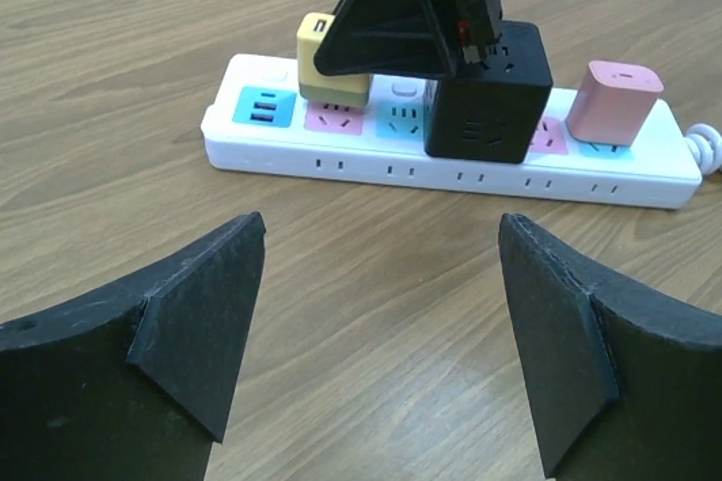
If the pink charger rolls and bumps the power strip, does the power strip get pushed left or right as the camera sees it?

left

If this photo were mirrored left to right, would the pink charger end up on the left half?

yes

